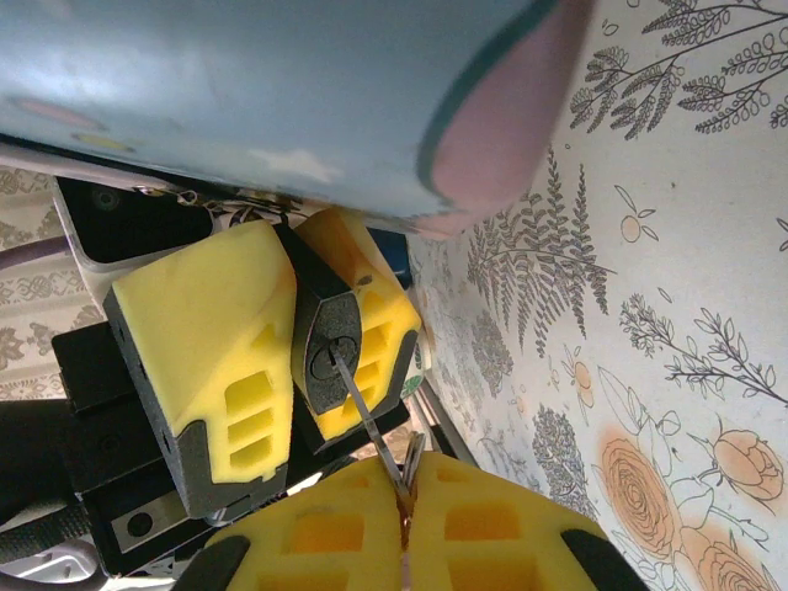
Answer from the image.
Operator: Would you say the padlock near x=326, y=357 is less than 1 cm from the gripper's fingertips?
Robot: nope
